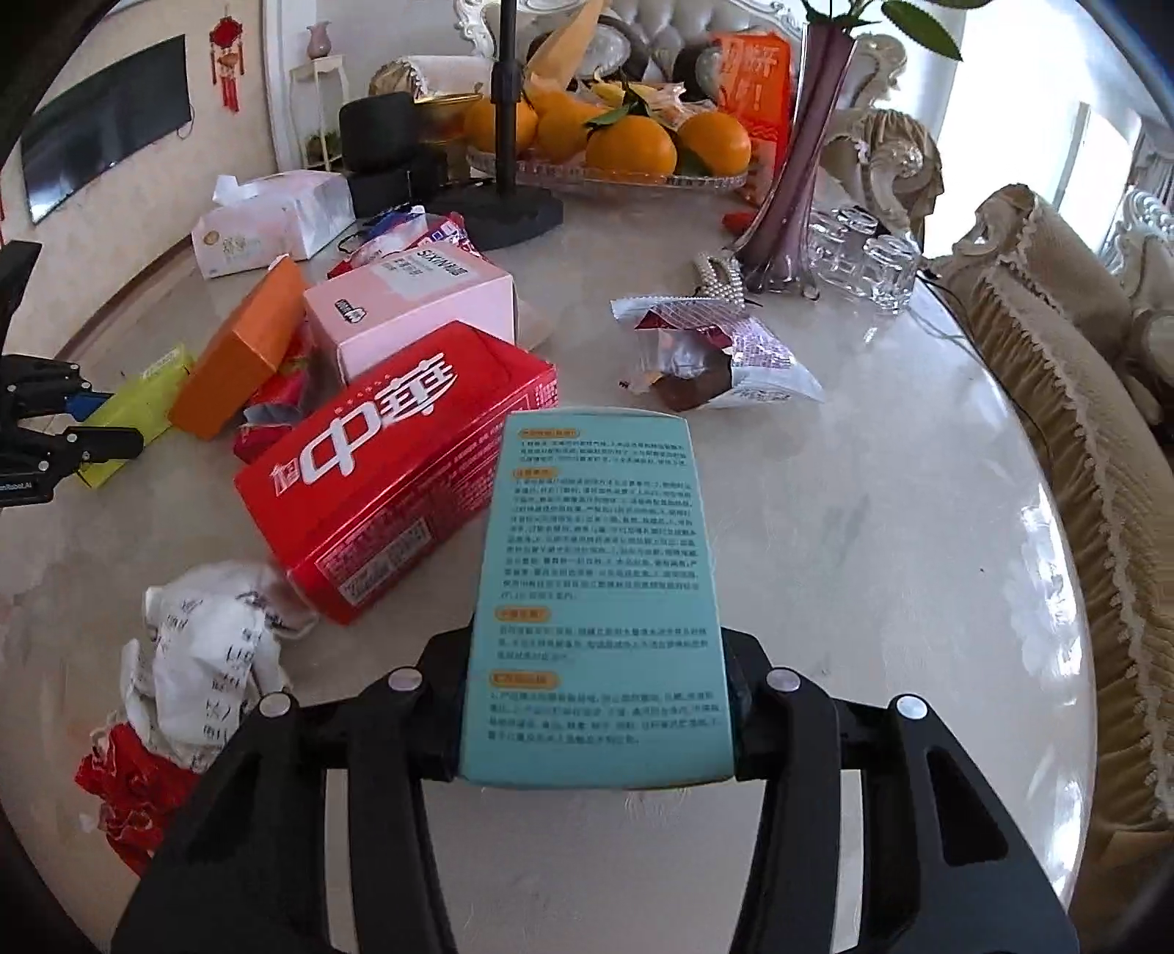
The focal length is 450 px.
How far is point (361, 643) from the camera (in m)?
0.117
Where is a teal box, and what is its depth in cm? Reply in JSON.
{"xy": [596, 667], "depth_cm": 7.3}
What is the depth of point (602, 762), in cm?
6.2
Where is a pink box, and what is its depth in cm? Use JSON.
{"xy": [368, 312], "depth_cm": 14.2}
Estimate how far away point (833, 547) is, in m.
0.149
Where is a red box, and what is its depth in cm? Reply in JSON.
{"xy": [376, 478], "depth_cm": 11.3}
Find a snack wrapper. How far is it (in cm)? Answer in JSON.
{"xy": [703, 352], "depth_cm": 15.9}
